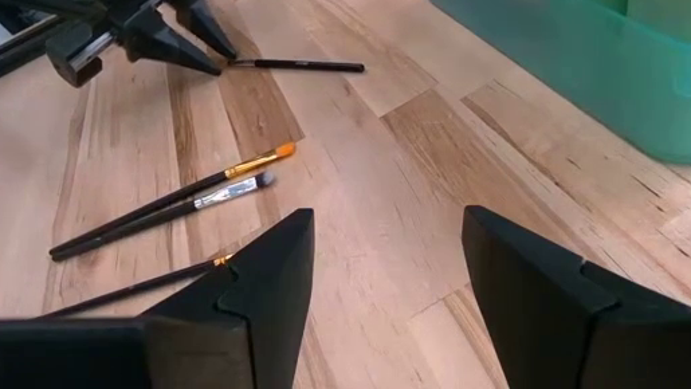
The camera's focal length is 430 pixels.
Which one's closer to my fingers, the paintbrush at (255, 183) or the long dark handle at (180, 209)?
the paintbrush
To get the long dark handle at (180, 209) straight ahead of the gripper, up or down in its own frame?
down
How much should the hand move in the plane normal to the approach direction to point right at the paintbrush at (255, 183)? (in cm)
left 7.0 cm, down 5.5 cm
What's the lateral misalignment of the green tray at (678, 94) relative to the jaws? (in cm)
right 10.3 cm
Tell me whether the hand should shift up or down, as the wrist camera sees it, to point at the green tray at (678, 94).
up
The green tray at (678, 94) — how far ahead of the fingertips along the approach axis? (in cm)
5.2 cm
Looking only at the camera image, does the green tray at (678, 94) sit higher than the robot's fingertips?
yes
